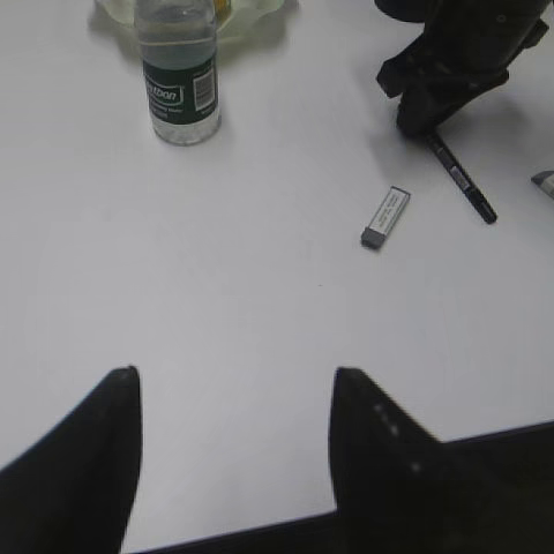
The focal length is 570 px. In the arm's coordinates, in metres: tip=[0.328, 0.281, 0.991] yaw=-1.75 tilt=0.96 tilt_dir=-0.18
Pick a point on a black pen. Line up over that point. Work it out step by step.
Black pen: at (438, 147)
Going straight down, the gripper lands at: (228, 550)
Gap right in the picture: about 0.169 m
Gap up in the picture: about 0.293 m
Picture right, in the arm's axes = (cos(yaw), sin(yaw)) = (cos(-1.75), sin(-1.75)) = (-0.178, -0.984)
Picture up, in the arm's axes = (-sin(yaw), cos(yaw)) = (0.984, -0.178)
Move = gap right * picture right + gap up * picture up = 0.169 * (-0.178, -0.984) + 0.293 * (0.984, -0.178) = (0.258, -0.218) m
Goal = tip + move = (0.328, 0.281) + (0.258, -0.218) = (0.586, 0.063) m
Length of the move = sqrt(0.258^2 + (-0.218)^2) = 0.338 m
Lined up to begin with (within 0.02 m)? 0.338 >= 0.02, so no
